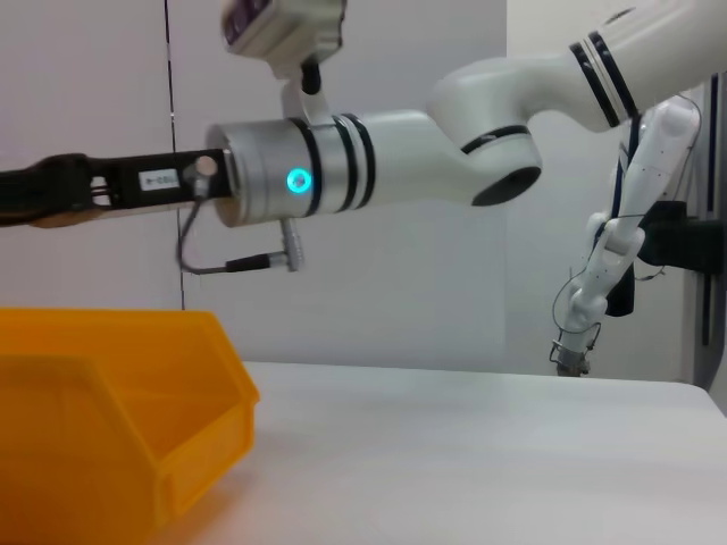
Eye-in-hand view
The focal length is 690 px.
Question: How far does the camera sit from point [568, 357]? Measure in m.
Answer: 1.988 meters

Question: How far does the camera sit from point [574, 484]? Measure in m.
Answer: 0.481 meters

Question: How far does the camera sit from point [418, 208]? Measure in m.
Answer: 0.789 meters

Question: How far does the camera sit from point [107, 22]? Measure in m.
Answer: 0.846 meters

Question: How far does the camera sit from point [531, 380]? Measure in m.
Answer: 0.720 meters

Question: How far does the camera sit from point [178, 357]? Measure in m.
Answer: 0.491 meters

